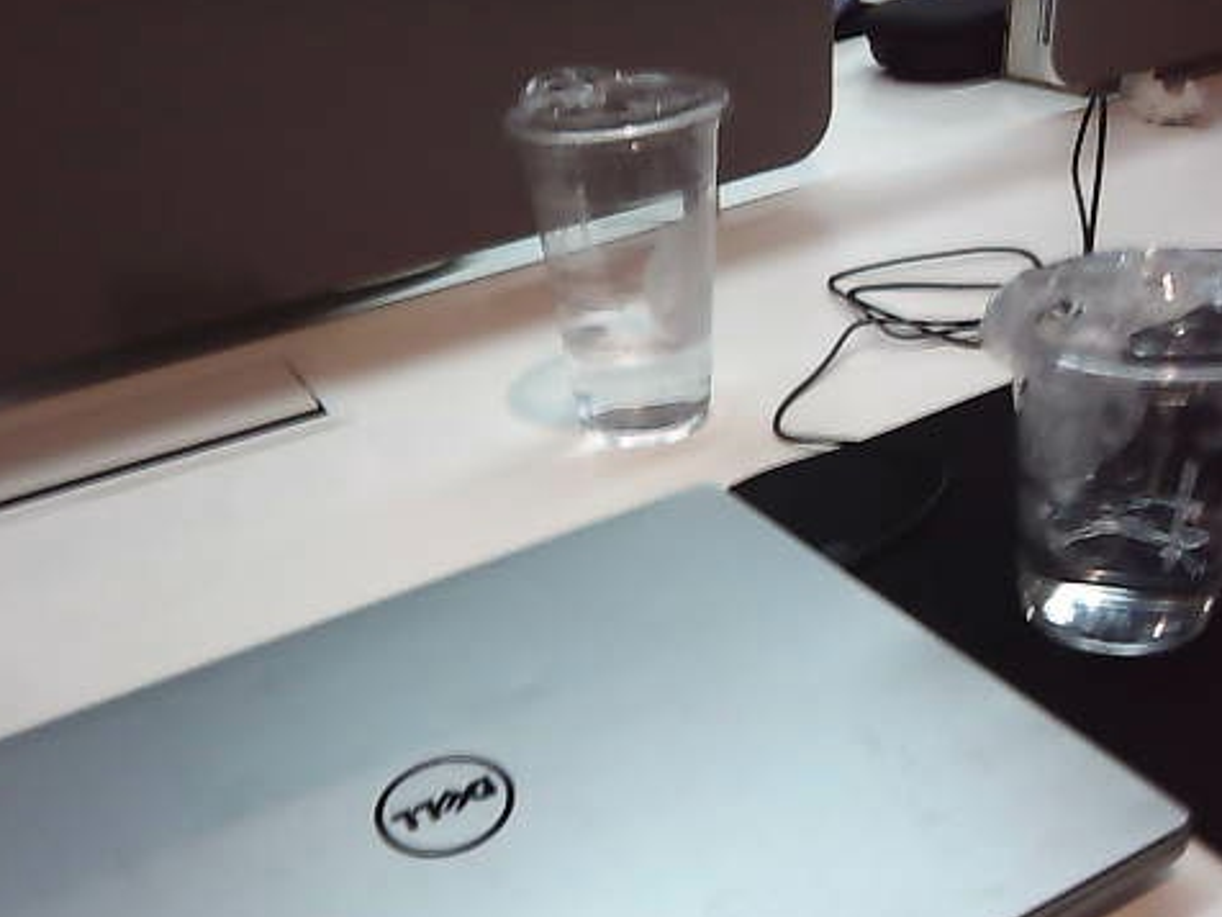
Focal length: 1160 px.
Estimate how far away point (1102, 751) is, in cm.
34.2
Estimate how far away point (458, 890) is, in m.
0.305
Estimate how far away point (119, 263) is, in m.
0.660
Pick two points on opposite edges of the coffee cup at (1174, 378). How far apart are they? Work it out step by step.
True span ~ 11.8 cm
Endpoints: (1157, 247), (1207, 622)
Span in the image = sqrt((1207 - 1157)**2 + (622 - 247)**2) = 378 px
